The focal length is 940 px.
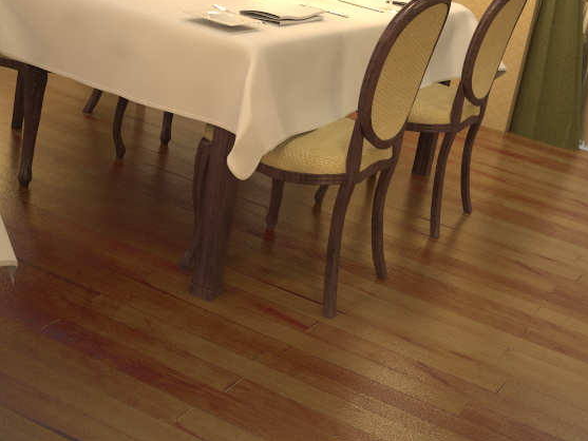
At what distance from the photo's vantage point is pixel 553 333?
9.30 ft

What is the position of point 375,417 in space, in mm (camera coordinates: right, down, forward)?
(196, 470, 2276)

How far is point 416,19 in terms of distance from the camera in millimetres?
2446

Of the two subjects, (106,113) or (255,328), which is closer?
(255,328)

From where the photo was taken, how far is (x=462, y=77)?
3210 millimetres

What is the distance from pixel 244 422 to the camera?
7.15ft

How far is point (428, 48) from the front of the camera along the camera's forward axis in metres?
2.70

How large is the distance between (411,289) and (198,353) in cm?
83

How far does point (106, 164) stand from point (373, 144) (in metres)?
1.35

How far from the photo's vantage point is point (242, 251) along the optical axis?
9.96ft

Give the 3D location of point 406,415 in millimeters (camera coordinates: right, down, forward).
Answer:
(276, 472, 2305)

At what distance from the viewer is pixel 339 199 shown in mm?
2631

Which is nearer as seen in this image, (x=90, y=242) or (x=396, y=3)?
(x=90, y=242)

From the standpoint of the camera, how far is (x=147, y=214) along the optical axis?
3192 millimetres

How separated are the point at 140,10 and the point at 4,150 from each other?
1.22 meters

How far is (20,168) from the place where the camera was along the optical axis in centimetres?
323

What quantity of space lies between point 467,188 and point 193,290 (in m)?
1.40

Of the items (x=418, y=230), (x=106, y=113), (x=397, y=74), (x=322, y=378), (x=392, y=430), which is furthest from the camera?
(x=106, y=113)

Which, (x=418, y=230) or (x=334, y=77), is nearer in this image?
(x=334, y=77)

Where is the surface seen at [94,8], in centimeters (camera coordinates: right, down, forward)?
(-55, -58, 259)

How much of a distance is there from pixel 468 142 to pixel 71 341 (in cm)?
181

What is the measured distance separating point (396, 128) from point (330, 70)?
10.8 inches

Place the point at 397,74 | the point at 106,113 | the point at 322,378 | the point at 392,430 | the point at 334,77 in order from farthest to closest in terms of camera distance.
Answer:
1. the point at 106,113
2. the point at 334,77
3. the point at 397,74
4. the point at 322,378
5. the point at 392,430
